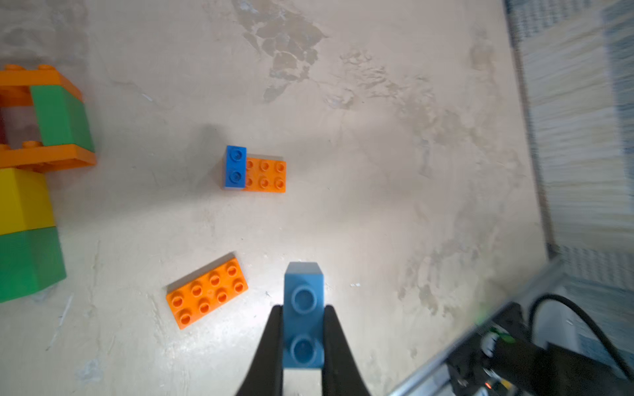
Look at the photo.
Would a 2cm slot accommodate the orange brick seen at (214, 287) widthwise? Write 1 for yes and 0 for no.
0

